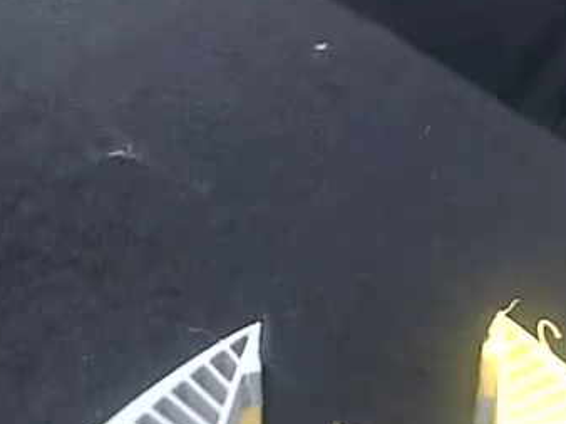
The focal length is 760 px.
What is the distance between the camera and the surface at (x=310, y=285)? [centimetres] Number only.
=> 29.6
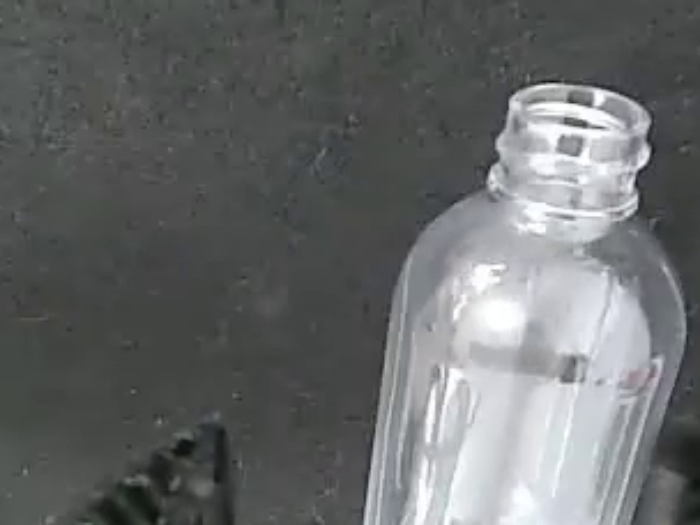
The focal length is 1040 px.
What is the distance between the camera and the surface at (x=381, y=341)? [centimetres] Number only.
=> 18.8
